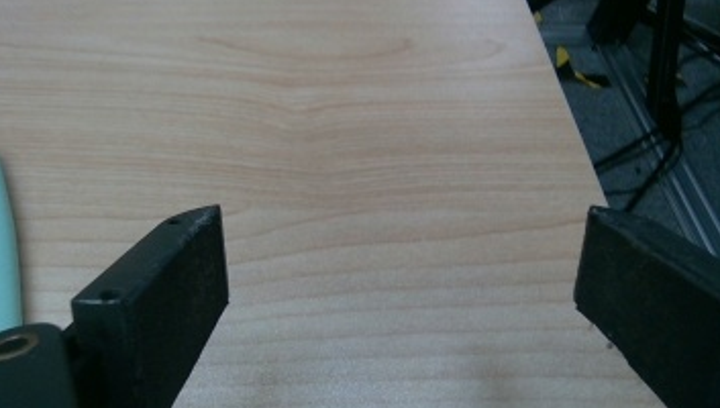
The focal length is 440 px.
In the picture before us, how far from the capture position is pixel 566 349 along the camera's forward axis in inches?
5.05

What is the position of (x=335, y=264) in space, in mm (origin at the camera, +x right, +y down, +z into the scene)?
(-8, 19, 143)

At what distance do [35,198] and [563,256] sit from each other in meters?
0.181

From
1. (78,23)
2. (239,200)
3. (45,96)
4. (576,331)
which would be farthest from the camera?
(78,23)

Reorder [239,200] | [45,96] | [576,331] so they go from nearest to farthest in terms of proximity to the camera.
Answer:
1. [576,331]
2. [239,200]
3. [45,96]

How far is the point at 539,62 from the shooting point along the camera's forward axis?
200 mm

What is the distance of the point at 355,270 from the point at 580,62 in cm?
111.0

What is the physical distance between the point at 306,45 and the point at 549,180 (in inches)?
4.78

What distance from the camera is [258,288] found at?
0.451ft

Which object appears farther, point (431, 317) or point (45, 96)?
point (45, 96)

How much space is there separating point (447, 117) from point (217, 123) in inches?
3.63

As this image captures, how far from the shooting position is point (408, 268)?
14.2cm

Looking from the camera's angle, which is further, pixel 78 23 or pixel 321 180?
pixel 78 23

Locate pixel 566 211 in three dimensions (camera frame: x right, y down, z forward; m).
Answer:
(0.073, 0.003, 0.155)

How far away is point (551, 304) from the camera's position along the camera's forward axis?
136 millimetres

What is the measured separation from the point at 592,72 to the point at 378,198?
107.3cm

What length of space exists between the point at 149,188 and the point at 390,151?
0.088 m

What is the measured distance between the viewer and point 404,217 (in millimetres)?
153

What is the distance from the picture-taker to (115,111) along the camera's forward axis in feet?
0.585

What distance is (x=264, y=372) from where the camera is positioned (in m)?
0.124

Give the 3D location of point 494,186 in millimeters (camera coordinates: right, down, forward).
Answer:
(49, -6, 161)

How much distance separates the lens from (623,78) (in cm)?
102.0
